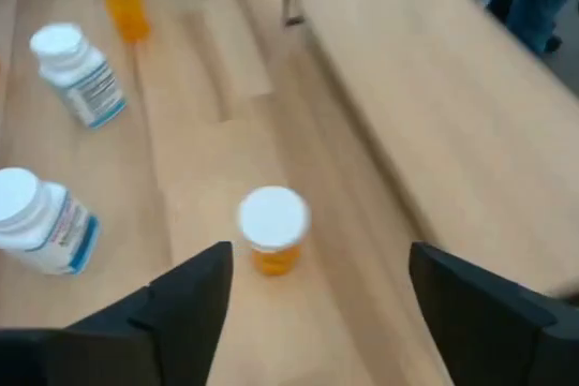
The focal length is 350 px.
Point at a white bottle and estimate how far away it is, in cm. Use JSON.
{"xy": [35, 220], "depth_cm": 21.4}
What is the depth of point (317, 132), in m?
0.349
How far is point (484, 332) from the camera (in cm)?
7.2
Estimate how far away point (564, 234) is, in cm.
24.9
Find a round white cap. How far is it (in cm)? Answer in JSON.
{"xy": [2, 193], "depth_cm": 20.6}
